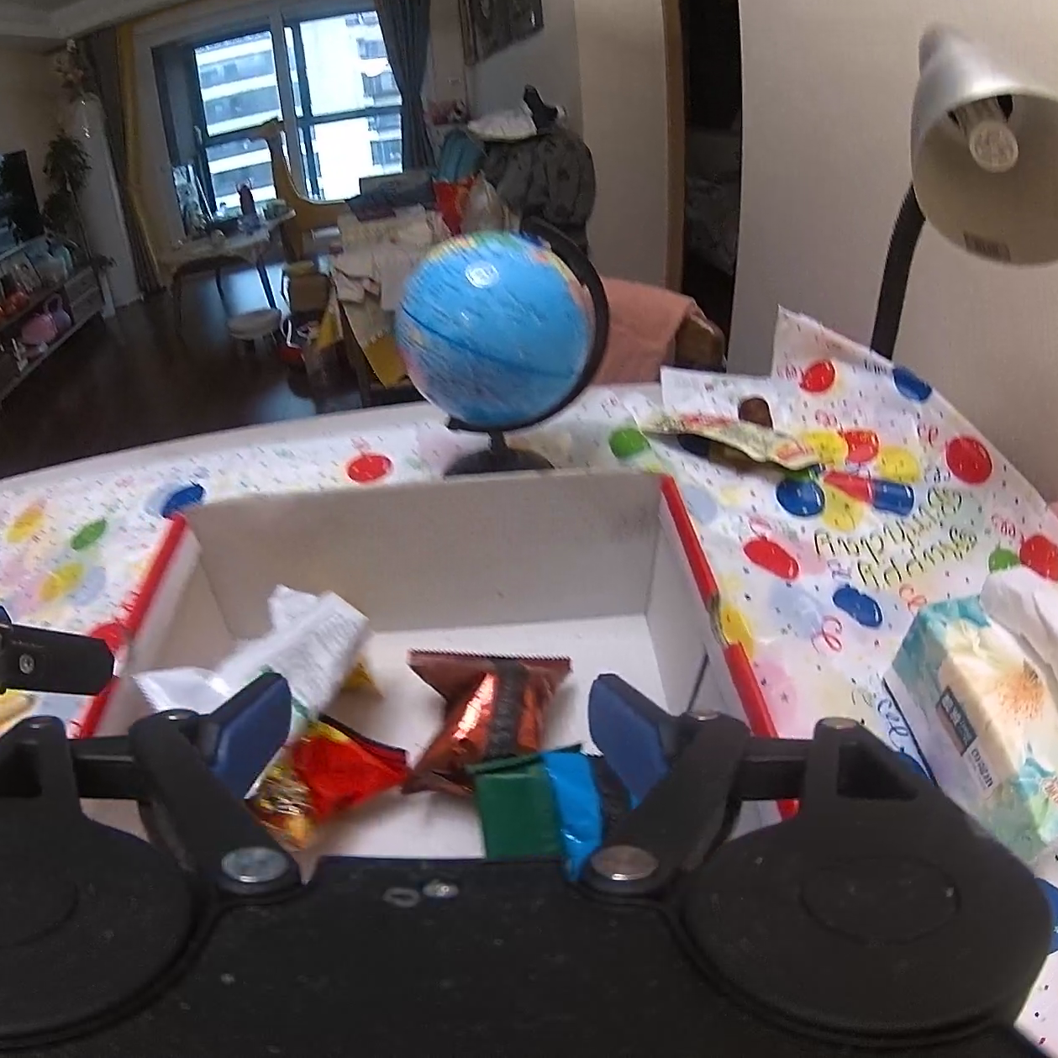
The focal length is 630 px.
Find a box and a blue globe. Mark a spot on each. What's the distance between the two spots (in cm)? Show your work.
Box: pixel (565, 562), depth ≈ 36.0 cm
Blue globe: pixel (495, 328), depth ≈ 36.6 cm
Offset across the image ≈ 14.7 cm
Depth offset = 36.6 − 36.0 = 0.6 cm
Straight-line distance = √(offset across the image² + depth offset²) = √(14.7² + 0.6²) = 14.7 cm
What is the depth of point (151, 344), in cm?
319.3
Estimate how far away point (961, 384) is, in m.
0.52
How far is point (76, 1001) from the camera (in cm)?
3.3
